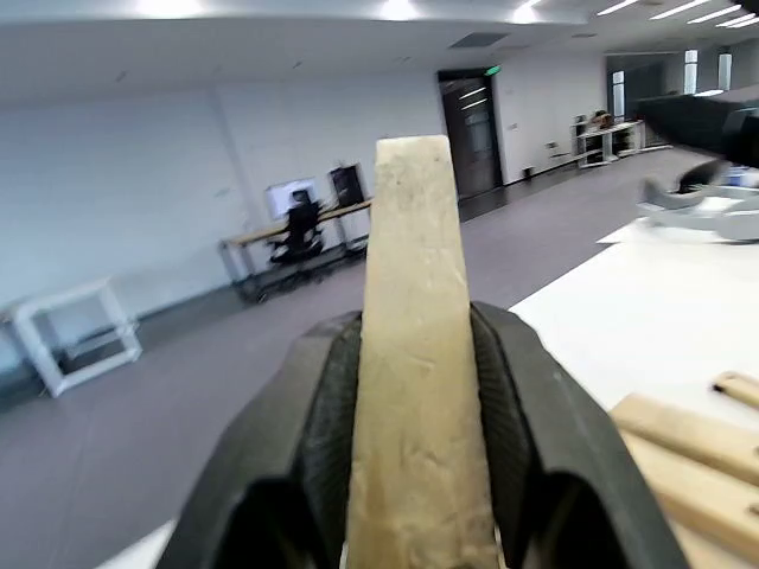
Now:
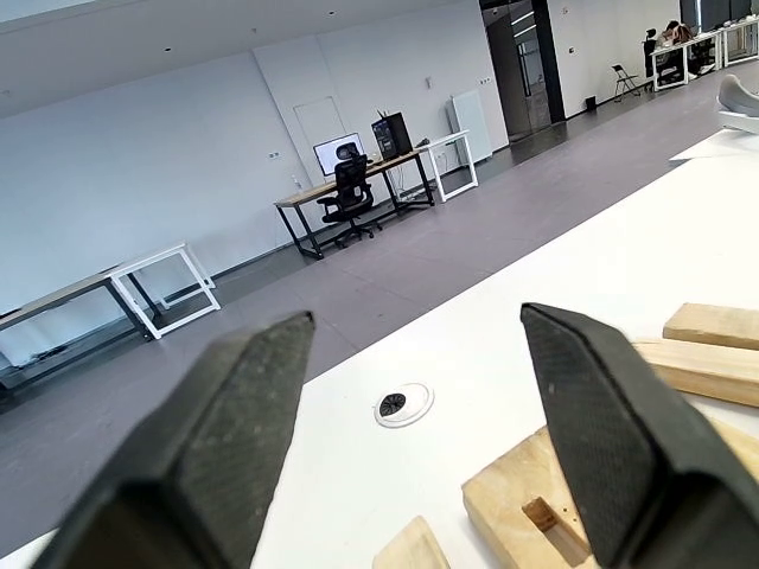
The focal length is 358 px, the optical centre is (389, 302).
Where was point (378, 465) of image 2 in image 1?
hidden
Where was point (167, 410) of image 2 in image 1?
on the gripper
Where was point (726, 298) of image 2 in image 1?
[656, 389]
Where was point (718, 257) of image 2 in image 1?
[646, 346]
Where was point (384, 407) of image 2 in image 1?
hidden
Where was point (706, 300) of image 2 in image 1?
[639, 389]
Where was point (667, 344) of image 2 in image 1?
hidden
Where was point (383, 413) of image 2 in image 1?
hidden
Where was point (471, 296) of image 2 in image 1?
hidden
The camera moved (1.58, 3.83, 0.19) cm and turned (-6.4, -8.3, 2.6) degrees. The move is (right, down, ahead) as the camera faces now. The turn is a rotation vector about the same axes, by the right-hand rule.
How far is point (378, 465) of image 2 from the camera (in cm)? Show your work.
Same point in image 1: hidden, so can't triangulate
Depth: about 29.3 cm
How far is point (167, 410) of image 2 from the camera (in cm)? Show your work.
Same point in image 1: it moves with the camera, so can't triangulate
Depth: about 5.7 cm
